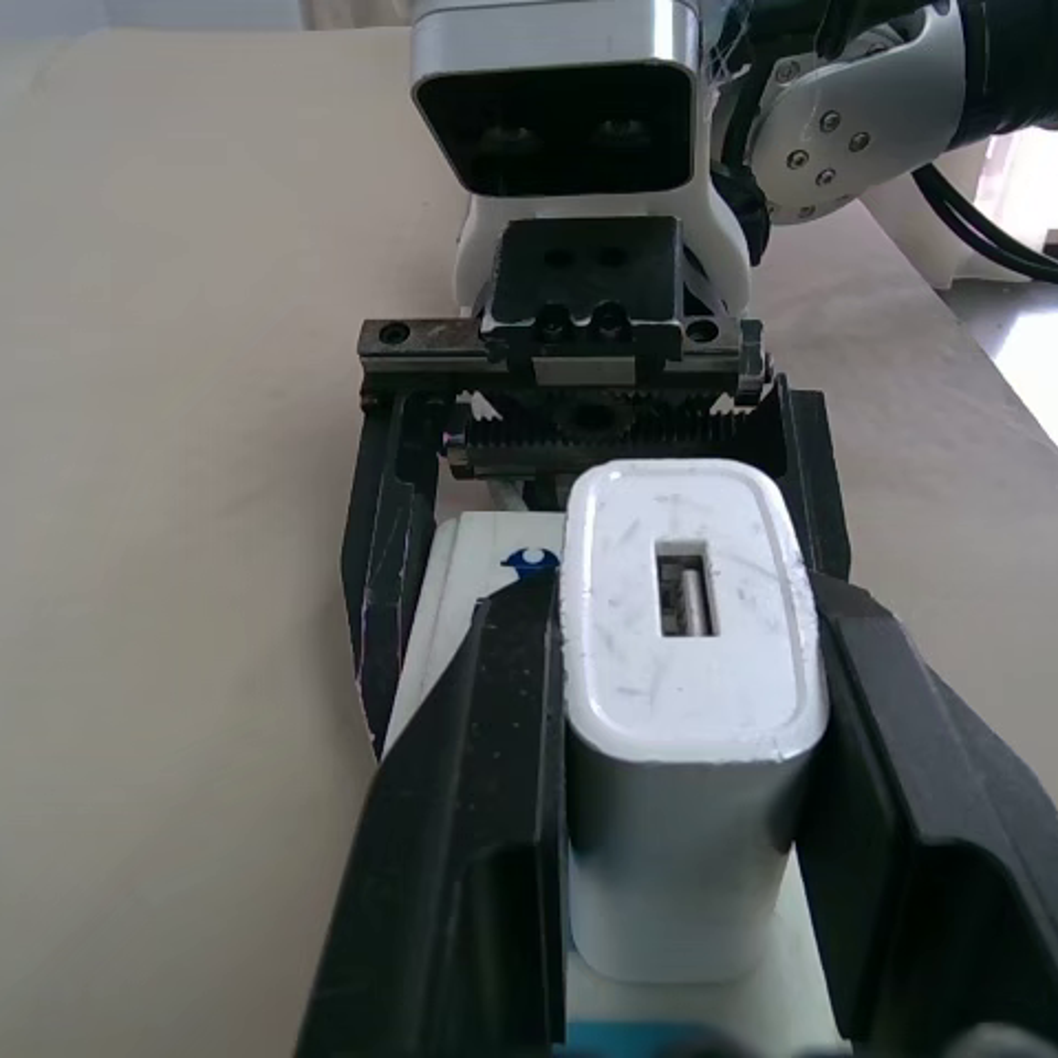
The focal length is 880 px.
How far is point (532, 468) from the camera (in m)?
0.17
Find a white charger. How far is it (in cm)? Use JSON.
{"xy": [695, 682], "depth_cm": 7.2}
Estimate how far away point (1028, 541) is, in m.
0.21
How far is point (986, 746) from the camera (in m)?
0.07
